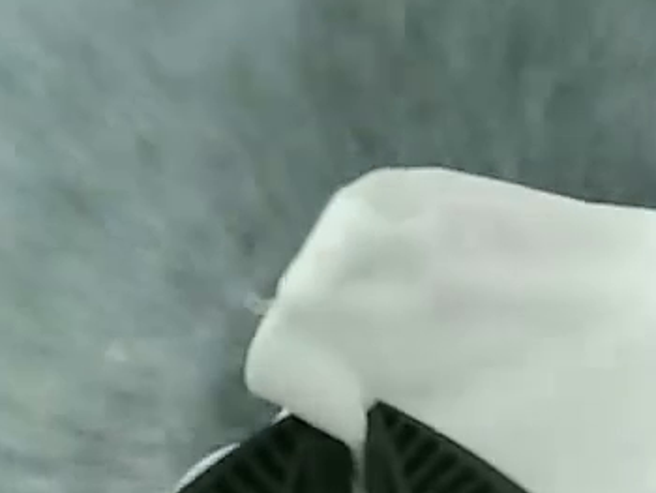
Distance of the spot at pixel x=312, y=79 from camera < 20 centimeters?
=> yep
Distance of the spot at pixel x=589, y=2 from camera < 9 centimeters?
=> nope
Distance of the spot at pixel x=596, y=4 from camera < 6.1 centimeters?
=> nope
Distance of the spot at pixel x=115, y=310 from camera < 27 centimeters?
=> yep
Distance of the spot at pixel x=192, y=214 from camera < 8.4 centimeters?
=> nope
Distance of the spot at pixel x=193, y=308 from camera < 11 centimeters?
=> nope
